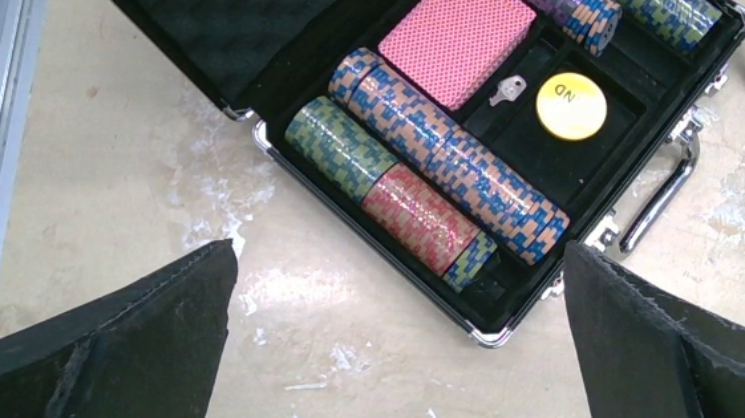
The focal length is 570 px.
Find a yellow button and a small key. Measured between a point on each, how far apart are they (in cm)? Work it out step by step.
Yellow button: pixel (571, 105), depth: about 40.3 cm
Small key: pixel (513, 85), depth: about 41.0 cm
Difference across the image: about 4.3 cm
Depth difference = 41.0 - 40.3 = 0.7 cm
Straight-line distance = sqrt(difference across the image^2 + depth difference^2) = sqrt(4.3^2 + 0.7^2) = 4.4 cm
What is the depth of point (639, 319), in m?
0.097
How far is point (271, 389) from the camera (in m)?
0.361
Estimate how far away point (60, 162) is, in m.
0.392
